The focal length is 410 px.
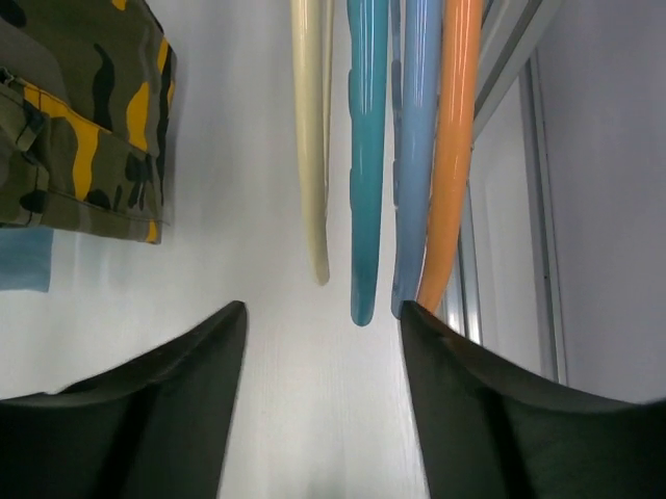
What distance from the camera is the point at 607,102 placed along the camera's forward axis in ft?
1.35

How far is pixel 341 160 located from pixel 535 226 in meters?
0.26

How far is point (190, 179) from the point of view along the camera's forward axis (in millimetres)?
549

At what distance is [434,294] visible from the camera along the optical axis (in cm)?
17.4

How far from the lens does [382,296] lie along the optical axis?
0.51 metres

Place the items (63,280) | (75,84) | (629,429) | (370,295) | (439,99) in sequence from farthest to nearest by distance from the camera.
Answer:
(63,280), (75,84), (370,295), (439,99), (629,429)

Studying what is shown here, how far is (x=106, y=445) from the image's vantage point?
56 mm

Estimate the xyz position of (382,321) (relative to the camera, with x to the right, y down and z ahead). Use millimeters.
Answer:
(61, 85, 504)

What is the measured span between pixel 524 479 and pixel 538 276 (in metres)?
0.49

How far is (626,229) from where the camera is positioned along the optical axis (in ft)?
1.27

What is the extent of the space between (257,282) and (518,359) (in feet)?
1.09

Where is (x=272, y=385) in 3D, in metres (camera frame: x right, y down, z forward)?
(-0.075, 0.163, 0.501)

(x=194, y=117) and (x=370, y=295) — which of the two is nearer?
(x=370, y=295)

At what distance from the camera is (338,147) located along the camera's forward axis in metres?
0.54

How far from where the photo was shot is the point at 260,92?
1.845 ft

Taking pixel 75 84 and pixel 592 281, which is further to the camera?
pixel 592 281

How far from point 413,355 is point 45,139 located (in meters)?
0.30
